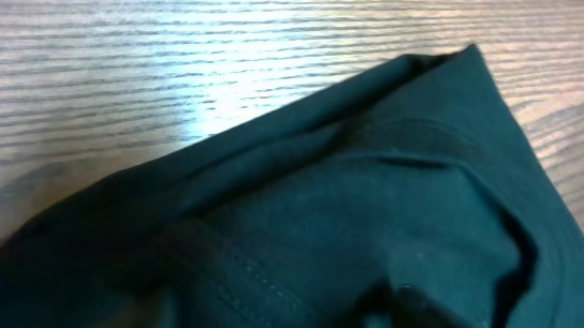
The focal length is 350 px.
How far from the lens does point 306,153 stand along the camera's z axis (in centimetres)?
15.8

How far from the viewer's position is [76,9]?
13.8 cm

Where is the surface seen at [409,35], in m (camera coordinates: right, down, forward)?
(0.063, -0.069, 0.190)

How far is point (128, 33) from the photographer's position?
5.70 inches

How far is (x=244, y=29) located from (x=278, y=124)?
4.6 cm

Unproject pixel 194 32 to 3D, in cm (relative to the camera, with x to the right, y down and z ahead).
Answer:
(-4.3, -5.8, 15.4)

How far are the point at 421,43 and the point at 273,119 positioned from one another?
3.75 inches

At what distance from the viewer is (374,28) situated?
183 millimetres

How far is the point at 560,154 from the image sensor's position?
232 millimetres

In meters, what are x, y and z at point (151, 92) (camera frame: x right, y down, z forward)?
(-0.060, -0.030, 0.148)

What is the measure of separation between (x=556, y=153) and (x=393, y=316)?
0.208m

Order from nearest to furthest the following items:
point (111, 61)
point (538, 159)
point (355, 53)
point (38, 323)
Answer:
point (38, 323) → point (111, 61) → point (355, 53) → point (538, 159)

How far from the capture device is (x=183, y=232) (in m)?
0.126

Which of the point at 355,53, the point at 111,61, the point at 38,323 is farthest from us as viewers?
the point at 355,53

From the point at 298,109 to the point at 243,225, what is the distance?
0.066m

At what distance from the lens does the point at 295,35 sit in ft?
0.554

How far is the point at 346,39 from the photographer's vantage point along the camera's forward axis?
6.99 inches

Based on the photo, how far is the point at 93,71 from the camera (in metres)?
0.141

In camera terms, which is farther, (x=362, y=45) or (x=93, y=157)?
(x=362, y=45)

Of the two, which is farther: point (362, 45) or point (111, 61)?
point (362, 45)

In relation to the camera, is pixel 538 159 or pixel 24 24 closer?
pixel 24 24

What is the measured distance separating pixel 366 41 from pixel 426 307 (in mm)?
143

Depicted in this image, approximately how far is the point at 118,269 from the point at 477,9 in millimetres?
228
